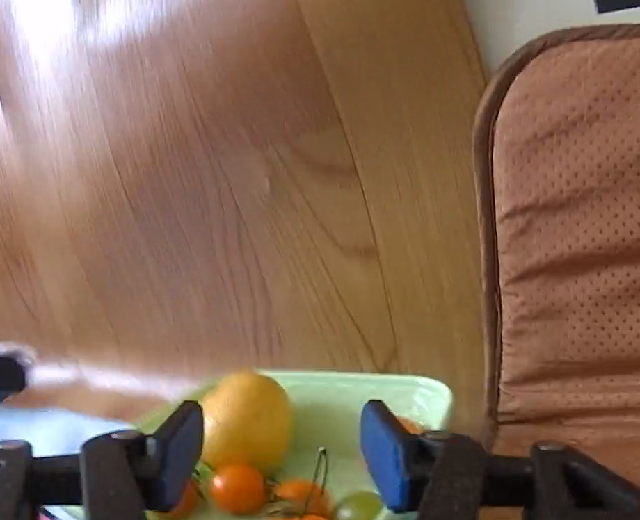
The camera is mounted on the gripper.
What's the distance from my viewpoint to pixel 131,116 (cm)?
approximately 35.2 centimetres
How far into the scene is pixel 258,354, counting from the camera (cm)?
approximately 39.7 centimetres
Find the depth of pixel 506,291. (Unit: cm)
approximately 29.2 centimetres
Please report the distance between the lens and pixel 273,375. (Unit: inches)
approximately 13.4 inches
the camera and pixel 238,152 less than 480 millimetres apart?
yes
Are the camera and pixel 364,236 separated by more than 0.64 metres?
no
